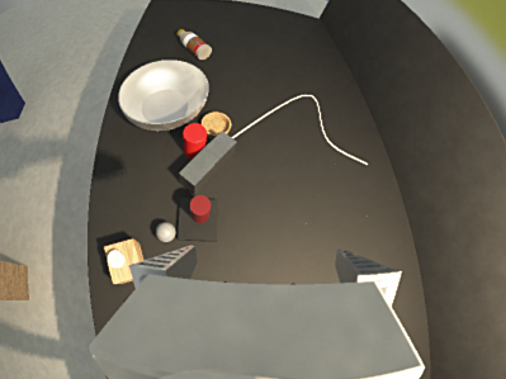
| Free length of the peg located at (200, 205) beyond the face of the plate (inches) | 2.5 inches |
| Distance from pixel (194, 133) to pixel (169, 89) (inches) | 9.5 inches |
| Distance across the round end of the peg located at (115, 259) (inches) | 1.3 inches |
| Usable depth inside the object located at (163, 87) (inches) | 2.8 inches |
